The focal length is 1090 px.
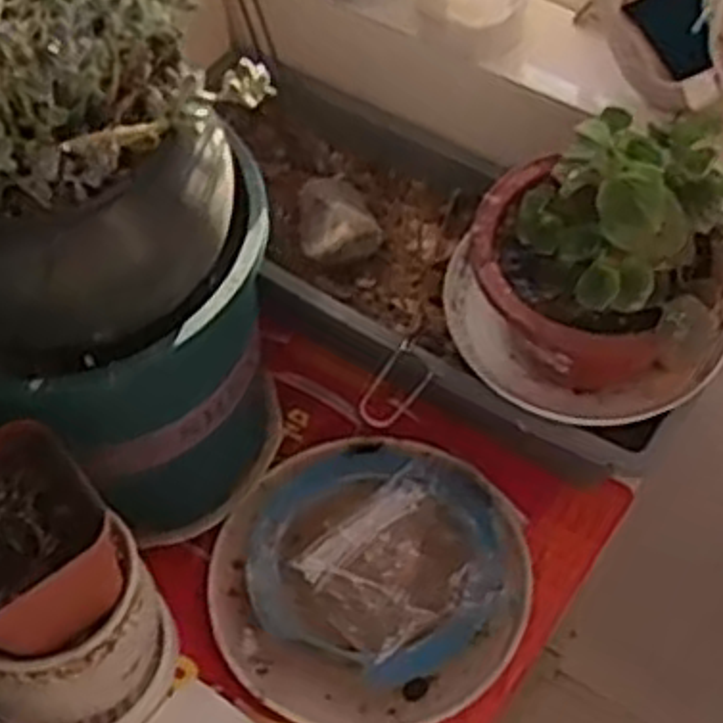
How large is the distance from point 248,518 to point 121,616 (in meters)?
0.169

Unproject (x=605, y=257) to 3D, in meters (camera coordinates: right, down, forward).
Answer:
(0.138, -0.058, 0.614)

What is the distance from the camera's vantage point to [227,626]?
0.767 metres

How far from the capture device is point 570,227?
25.30 inches

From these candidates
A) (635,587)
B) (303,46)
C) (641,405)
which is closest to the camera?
(641,405)

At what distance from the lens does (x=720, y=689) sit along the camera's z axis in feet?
4.743

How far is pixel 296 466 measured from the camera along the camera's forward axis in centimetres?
81.8

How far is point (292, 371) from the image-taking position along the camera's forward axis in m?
0.914

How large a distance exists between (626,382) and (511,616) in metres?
0.181

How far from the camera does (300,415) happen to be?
88.5 centimetres

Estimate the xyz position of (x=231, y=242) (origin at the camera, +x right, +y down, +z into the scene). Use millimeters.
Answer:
(-71, -64, 614)

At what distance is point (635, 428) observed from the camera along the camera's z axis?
2.364 ft

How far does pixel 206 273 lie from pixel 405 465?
10.34 inches

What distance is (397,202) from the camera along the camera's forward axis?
89.9 centimetres

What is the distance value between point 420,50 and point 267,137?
0.507ft

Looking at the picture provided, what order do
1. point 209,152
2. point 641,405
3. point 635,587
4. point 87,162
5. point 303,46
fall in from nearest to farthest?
1. point 87,162
2. point 209,152
3. point 641,405
4. point 303,46
5. point 635,587

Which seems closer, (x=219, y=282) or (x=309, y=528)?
(x=219, y=282)

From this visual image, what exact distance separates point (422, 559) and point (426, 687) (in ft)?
0.291

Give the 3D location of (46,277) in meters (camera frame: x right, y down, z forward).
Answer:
(-0.155, -0.041, 0.562)

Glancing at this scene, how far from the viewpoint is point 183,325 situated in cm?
61.0

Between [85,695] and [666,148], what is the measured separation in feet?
1.572

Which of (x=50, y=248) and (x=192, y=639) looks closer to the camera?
(x=50, y=248)
